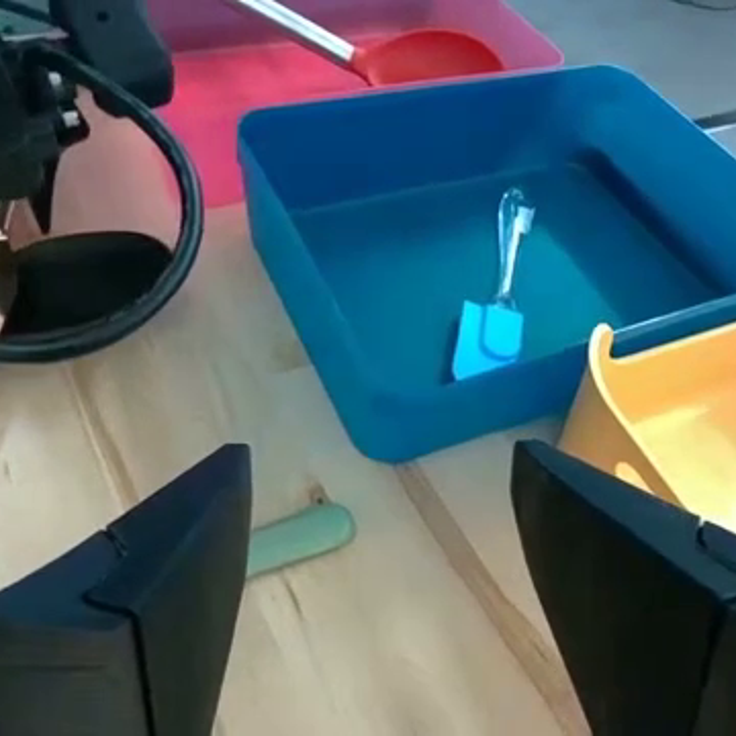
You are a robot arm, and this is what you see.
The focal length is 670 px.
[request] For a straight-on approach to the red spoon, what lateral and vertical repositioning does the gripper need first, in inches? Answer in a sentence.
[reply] The lateral and vertical move bringing the gripper in line with the red spoon is 2.1 inches right and 3.7 inches up.
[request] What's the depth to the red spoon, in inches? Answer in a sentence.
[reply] From the viewpoint of this photo, the red spoon is 18.3 inches away.
